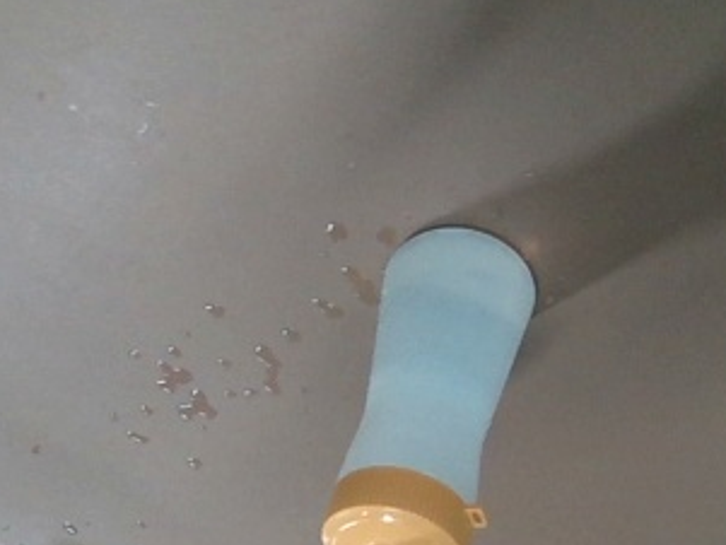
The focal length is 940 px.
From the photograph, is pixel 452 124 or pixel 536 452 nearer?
pixel 452 124

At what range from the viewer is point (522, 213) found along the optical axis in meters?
0.424

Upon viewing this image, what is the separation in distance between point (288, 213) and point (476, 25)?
128 millimetres

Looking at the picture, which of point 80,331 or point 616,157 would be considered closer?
point 616,157

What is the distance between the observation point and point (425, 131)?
410mm

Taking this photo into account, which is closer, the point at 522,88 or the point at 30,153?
the point at 522,88

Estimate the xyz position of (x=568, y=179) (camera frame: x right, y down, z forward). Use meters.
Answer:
(0.085, -0.038, 0.410)

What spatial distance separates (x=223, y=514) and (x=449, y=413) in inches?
12.46

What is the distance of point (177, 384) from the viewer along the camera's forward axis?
0.552 meters

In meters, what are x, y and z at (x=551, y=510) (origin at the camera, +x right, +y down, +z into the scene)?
(0.109, 0.139, 0.545)

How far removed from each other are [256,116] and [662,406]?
244mm

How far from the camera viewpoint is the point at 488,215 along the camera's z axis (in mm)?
429

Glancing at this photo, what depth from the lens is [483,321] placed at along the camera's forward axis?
400 millimetres

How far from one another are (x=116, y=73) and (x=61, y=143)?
0.056 m

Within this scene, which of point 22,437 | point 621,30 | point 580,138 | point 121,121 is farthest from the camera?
point 22,437

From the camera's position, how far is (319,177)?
43.6 centimetres

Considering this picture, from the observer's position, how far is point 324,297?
1.579 feet

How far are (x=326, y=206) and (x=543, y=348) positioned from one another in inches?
5.06

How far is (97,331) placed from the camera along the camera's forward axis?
0.539 metres

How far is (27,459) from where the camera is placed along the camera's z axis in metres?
0.645

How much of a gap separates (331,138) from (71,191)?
0.481ft

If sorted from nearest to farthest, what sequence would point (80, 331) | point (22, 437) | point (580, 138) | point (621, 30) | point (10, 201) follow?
1. point (621, 30)
2. point (580, 138)
3. point (10, 201)
4. point (80, 331)
5. point (22, 437)

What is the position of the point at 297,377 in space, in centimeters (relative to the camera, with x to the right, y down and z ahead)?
(-3.7, 5.9, 52.2)
